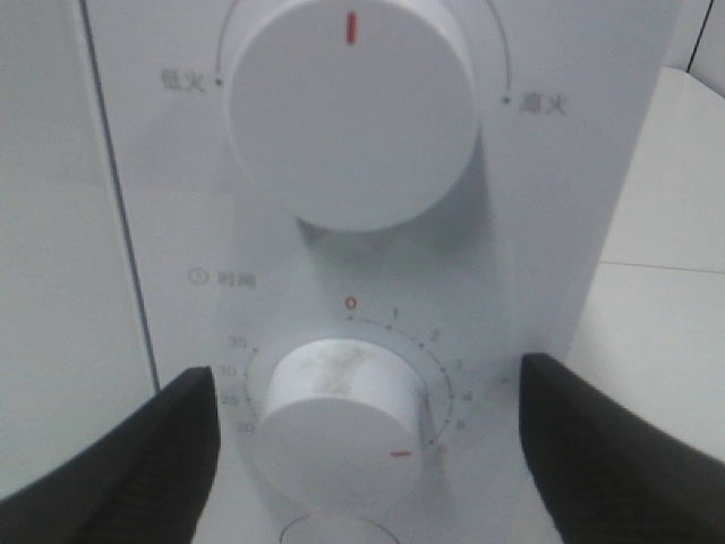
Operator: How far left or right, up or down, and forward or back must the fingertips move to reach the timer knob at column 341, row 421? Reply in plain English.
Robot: It's 0.5 cm to the left, 0.0 cm down and 0.7 cm back.
